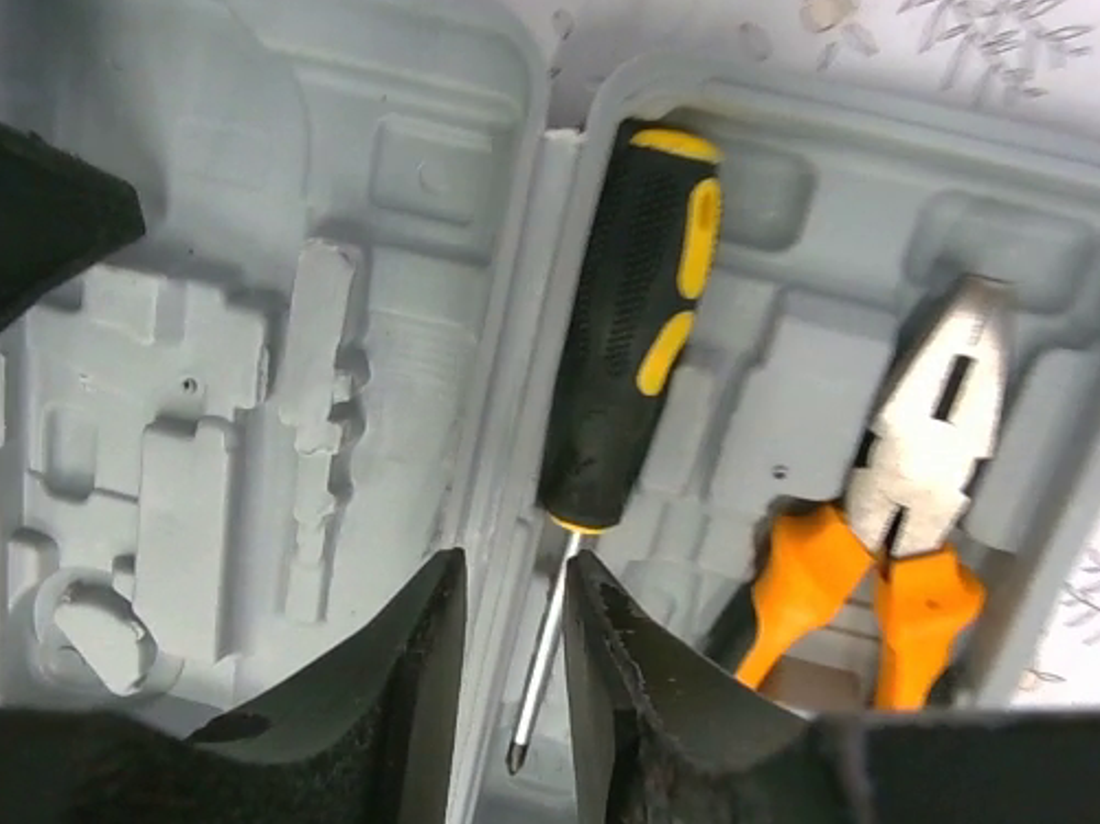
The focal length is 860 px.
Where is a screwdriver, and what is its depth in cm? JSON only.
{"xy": [653, 236], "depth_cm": 16.2}
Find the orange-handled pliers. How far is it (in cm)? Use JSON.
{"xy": [936, 422], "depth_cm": 17.2}
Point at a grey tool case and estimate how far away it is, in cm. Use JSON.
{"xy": [282, 401], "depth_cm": 19.4}
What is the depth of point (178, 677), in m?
0.238
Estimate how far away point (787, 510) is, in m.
0.191
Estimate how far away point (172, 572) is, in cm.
21.4
